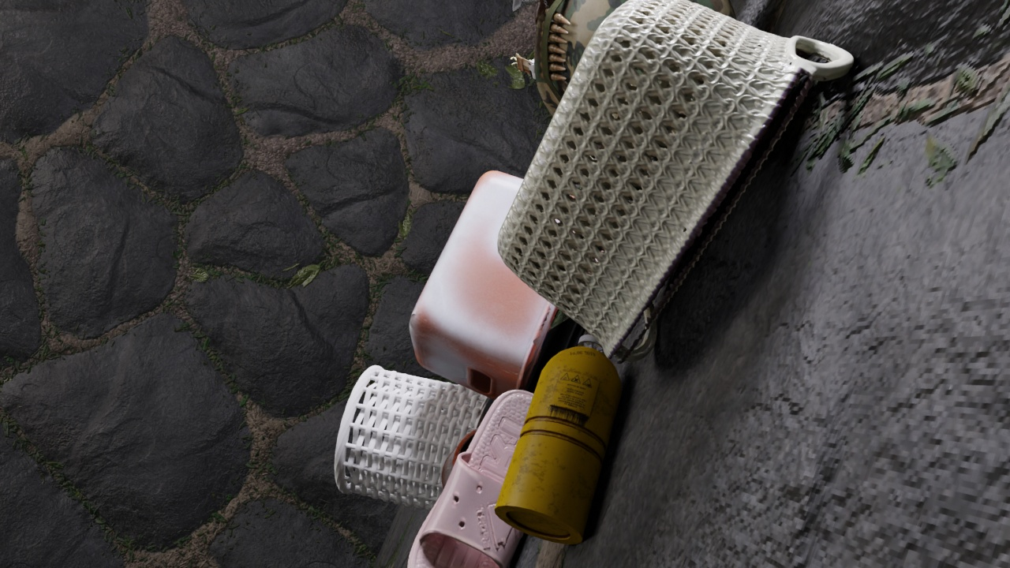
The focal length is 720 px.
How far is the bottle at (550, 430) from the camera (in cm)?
58.1
